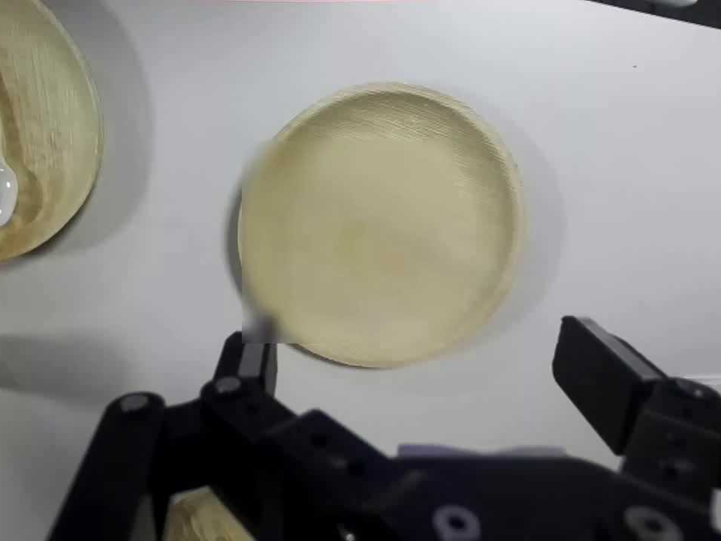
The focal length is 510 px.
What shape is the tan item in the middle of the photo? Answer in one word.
Round
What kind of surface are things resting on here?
They are resting on a plain, pale white or light grey surface.
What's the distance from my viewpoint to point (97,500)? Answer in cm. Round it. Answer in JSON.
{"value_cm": 8}
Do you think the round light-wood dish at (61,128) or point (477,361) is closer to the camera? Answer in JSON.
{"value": "round light-wood dish at (61,128)"}
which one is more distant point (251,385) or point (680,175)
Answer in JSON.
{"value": "point (680,175)"}
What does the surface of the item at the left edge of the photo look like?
It has a streaky, wood-like grain with a darker brown patch.
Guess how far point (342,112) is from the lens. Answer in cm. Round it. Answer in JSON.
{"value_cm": 43}
